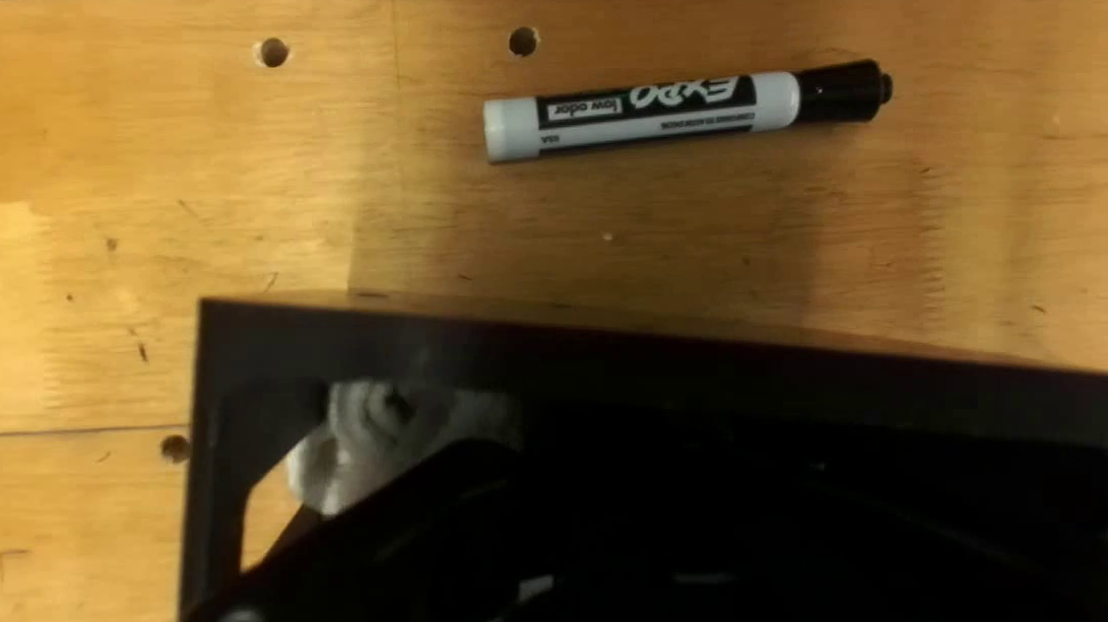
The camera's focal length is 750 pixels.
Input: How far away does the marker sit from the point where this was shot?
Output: The camera is 0.215 metres from the marker.
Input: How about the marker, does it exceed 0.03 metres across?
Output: No
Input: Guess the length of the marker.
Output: My estimate is 0.118 metres.
